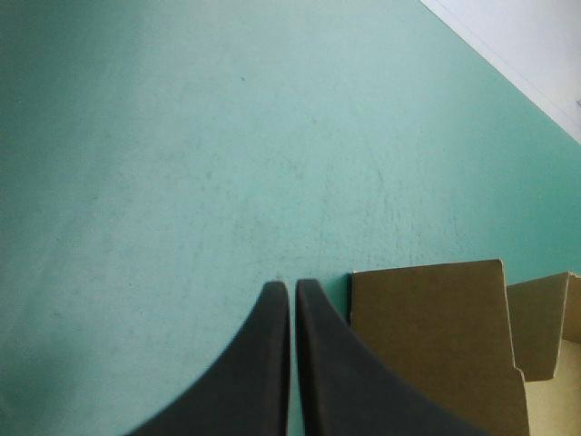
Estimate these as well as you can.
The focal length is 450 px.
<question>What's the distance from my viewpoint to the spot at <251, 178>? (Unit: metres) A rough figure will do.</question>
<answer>about 0.30 metres</answer>
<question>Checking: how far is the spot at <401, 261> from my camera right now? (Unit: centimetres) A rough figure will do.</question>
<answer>about 36 centimetres</answer>
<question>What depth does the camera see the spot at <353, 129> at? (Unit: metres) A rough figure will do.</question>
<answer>about 0.38 metres</answer>
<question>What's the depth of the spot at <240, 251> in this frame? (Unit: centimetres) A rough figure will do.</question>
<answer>about 28 centimetres</answer>
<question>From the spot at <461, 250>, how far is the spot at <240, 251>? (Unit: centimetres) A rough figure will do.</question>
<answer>about 24 centimetres</answer>
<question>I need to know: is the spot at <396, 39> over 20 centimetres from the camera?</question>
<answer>yes</answer>
